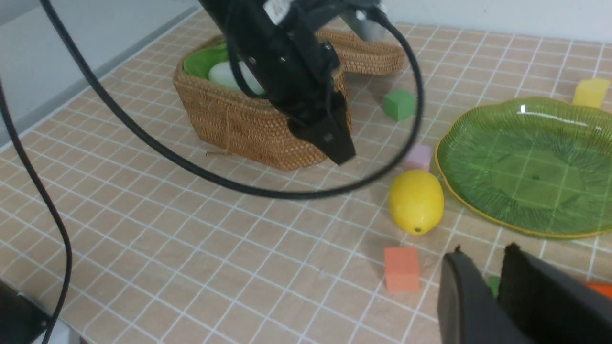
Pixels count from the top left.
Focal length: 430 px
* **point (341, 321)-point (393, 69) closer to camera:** Point (341, 321)
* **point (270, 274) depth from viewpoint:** 53.3 cm
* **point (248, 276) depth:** 53.6 cm
